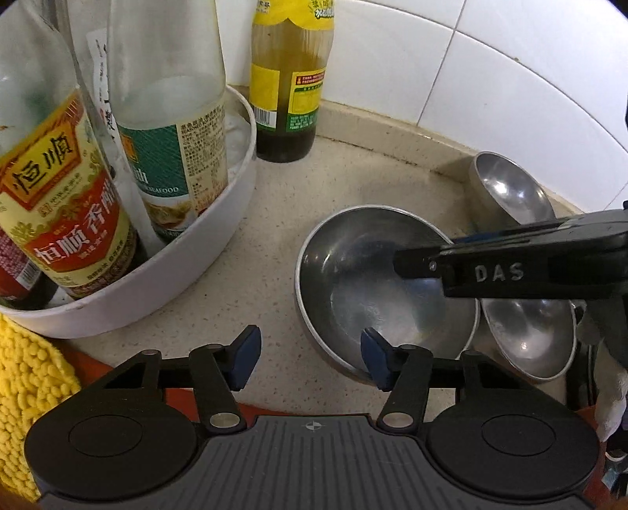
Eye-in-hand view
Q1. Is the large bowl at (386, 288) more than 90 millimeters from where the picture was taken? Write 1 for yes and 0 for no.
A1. 1

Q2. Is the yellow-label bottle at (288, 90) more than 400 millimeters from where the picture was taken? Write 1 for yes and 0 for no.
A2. 0

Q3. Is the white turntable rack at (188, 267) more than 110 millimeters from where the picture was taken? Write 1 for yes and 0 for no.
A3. 1

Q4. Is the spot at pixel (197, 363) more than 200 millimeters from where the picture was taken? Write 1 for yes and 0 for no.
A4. 0

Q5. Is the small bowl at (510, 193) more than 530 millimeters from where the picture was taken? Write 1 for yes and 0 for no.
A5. 0

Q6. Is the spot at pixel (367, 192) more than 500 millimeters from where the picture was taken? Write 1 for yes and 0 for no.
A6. 0

